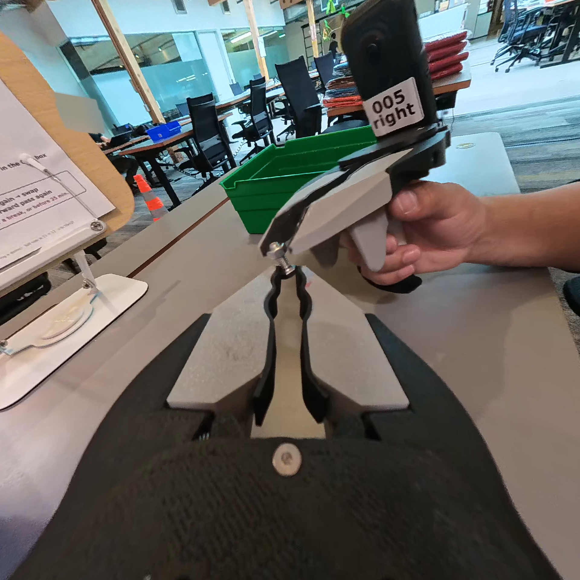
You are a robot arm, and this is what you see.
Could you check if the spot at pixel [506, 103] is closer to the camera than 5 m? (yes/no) yes
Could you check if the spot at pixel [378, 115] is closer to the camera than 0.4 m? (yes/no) yes
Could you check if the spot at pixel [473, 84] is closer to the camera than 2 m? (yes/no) no
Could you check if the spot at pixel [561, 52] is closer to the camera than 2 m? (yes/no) no
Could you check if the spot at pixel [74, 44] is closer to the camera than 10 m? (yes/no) yes
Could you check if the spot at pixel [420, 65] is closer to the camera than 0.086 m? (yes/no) no
